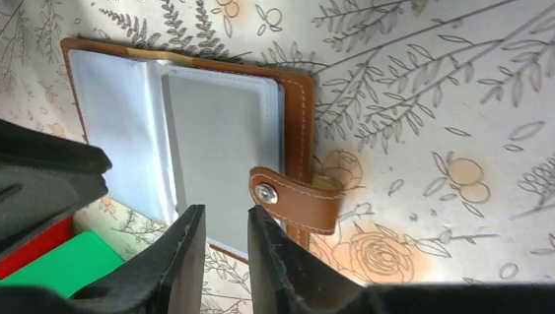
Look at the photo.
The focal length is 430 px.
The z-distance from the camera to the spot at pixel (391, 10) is 13.8 centimetres.
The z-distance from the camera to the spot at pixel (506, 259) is 15.0 centimetres.
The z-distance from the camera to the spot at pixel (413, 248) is 16.8 centimetres.
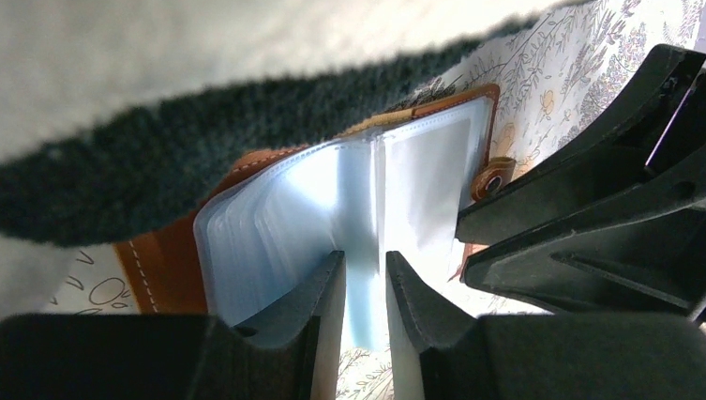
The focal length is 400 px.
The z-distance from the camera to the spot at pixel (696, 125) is 15.1 centimetres.
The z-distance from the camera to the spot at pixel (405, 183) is 15.4 centimetres.
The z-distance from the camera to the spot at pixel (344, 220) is 14.5 centimetres.
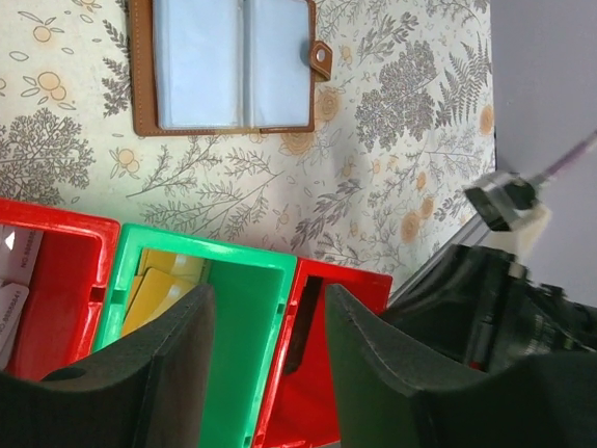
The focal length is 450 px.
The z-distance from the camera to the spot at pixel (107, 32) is 25.7 centimetres.
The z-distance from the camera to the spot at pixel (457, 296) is 31.0 centimetres.
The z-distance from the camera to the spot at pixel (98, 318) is 20.2 centimetres.
